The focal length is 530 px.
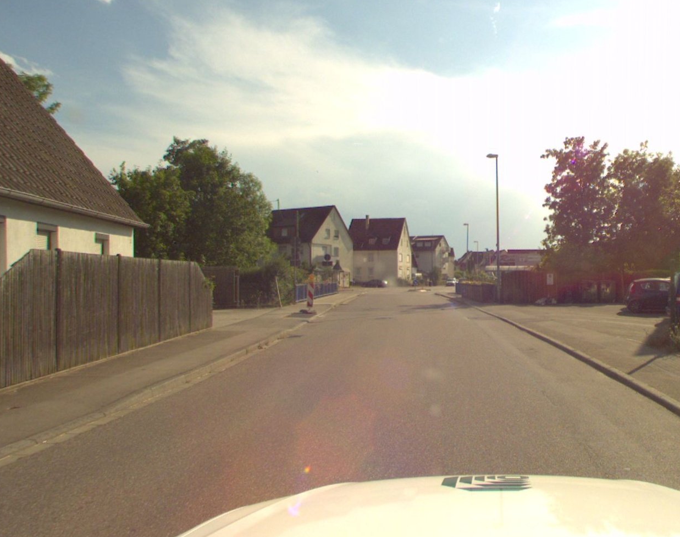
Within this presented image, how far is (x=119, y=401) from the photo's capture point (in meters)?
8.13

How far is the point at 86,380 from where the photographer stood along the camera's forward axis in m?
9.76

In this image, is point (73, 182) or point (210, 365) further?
point (73, 182)

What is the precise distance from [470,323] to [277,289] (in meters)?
14.4

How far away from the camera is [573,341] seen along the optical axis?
37.0ft

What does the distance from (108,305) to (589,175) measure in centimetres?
3571

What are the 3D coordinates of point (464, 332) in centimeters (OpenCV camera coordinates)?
(365, 183, 1495)

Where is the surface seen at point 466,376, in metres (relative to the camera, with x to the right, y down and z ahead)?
(2.11, 1.75, 8.48)

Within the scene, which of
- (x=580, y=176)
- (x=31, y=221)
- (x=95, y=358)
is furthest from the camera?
(x=580, y=176)

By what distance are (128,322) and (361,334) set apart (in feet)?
20.9

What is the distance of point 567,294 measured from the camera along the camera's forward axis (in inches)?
1123

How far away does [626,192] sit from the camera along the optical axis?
34432 millimetres

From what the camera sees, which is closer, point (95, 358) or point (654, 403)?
point (654, 403)

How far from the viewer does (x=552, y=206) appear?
1513 inches

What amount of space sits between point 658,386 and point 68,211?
11.4m

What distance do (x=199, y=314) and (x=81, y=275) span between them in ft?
19.1

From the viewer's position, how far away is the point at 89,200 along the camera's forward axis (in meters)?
14.2

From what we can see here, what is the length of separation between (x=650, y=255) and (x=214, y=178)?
31.6 metres

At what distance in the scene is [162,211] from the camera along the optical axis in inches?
1337

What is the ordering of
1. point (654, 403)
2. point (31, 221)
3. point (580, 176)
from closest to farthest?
point (654, 403), point (31, 221), point (580, 176)

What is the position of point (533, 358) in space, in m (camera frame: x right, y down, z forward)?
(3.76, 1.74, 9.73)

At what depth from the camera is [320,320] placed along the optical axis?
21489 millimetres

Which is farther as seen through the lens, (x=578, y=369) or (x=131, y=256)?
(x=131, y=256)
